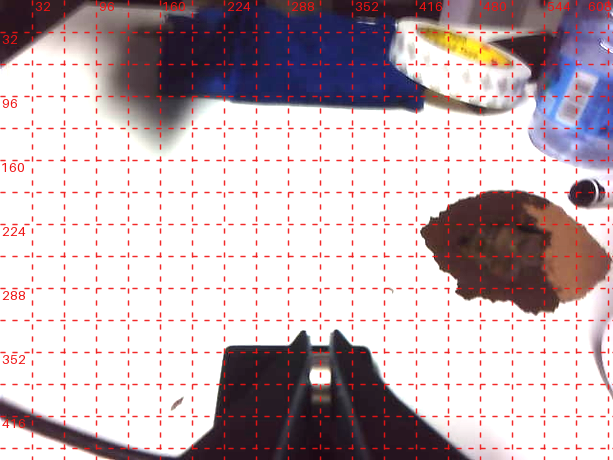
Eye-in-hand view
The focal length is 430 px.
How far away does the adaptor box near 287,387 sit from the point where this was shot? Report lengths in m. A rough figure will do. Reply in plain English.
0.08 m or so.
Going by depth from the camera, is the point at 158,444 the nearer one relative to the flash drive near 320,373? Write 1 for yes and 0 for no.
0
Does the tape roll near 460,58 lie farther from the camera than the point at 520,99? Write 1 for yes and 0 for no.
0
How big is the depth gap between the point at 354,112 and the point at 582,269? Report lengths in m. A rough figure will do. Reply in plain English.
Roughly 0.10 m farther from the camera.
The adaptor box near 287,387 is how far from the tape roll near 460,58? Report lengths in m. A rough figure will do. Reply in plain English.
approx 0.31 m
